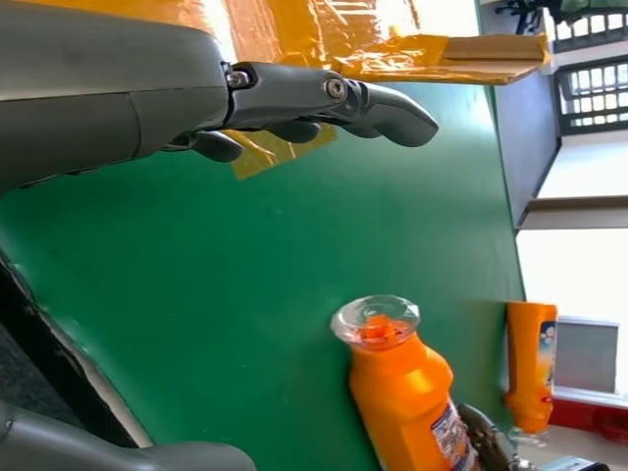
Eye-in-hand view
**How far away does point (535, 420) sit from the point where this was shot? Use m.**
0.66

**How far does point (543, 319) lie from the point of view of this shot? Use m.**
0.64

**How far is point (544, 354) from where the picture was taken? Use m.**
0.64

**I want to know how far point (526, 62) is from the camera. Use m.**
0.30

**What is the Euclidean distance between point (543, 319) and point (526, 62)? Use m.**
0.46

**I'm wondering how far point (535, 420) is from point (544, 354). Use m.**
0.11

